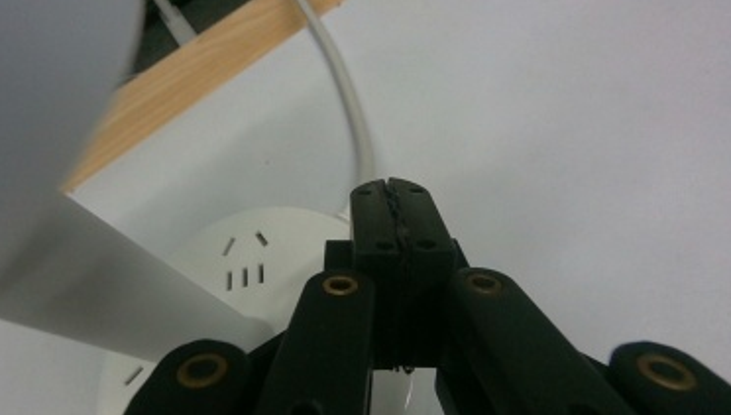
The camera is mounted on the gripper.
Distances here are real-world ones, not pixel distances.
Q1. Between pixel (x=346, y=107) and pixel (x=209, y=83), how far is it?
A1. Approximately 10.9 cm

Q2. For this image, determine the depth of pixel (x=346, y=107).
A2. Approximately 22.4 cm

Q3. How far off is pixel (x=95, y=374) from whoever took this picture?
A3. Approximately 18.2 cm

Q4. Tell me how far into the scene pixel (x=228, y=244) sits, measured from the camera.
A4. Approximately 16.3 cm

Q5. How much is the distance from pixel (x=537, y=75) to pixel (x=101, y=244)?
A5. Approximately 19.9 cm

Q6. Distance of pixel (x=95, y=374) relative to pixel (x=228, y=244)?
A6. Approximately 9.1 cm

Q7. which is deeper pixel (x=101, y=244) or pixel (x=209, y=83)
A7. Pixel (x=209, y=83)

